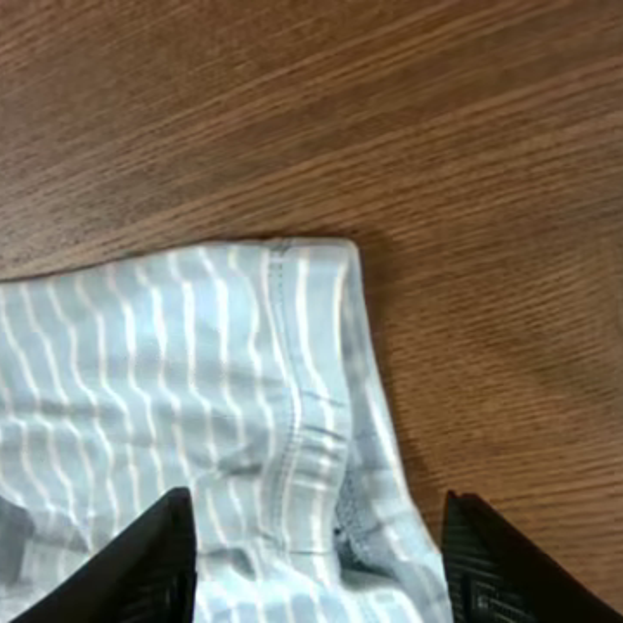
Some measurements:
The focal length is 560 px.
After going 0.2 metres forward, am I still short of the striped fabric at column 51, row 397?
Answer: no
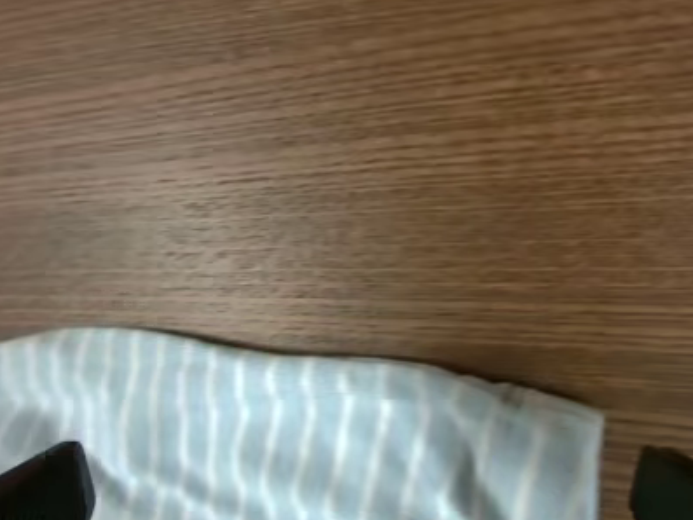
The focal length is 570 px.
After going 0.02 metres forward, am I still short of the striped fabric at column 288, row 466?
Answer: yes
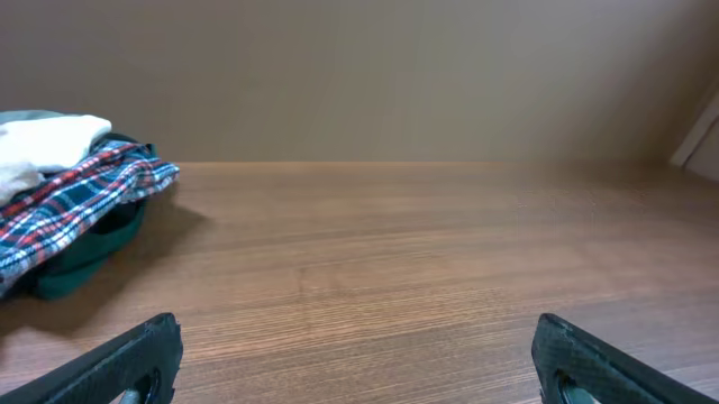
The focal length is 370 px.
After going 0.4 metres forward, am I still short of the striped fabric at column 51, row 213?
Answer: no
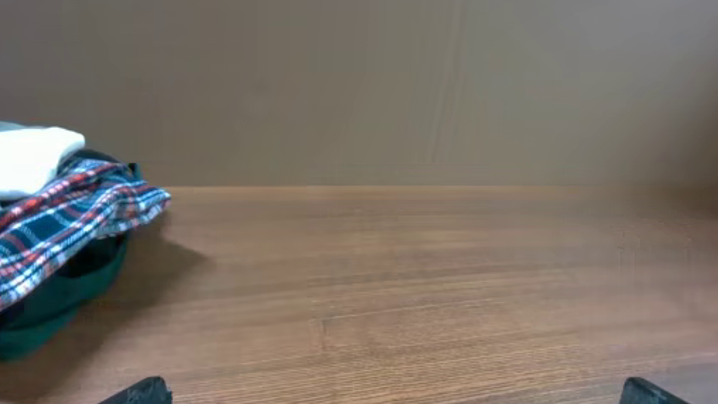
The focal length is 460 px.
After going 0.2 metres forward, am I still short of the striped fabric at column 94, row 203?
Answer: yes
